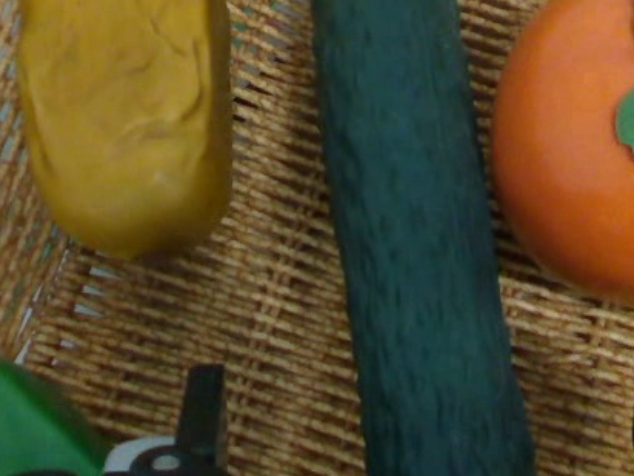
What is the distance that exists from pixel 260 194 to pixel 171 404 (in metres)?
0.064

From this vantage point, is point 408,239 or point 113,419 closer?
point 408,239

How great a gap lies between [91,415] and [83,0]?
0.350ft

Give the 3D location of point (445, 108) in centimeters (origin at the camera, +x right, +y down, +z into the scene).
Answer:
(2.9, -3.0, 21.7)

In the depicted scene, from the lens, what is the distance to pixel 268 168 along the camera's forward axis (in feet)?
0.875

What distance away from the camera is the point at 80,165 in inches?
8.38

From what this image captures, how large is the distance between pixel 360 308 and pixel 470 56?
0.100 meters

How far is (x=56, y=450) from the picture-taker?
18.5 cm

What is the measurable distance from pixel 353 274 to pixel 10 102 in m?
0.114

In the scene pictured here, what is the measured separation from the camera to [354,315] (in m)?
0.209

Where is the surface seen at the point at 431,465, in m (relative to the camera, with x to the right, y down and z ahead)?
(0.023, 0.046, 0.189)

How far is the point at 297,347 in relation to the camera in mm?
250

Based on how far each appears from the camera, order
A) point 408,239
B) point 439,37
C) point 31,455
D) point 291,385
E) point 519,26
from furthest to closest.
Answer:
point 519,26 → point 291,385 → point 439,37 → point 408,239 → point 31,455

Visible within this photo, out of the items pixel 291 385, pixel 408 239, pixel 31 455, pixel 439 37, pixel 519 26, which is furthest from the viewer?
pixel 519 26

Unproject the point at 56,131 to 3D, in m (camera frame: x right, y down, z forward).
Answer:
(-0.060, -0.025, 0.214)

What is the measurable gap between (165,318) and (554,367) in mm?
105

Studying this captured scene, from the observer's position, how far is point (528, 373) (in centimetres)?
24.6

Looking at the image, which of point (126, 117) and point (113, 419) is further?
point (113, 419)

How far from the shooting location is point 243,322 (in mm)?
255

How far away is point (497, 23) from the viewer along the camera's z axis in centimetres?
27.6

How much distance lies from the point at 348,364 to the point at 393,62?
8.1cm

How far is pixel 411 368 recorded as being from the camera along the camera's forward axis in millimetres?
196

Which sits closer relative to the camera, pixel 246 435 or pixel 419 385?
pixel 419 385
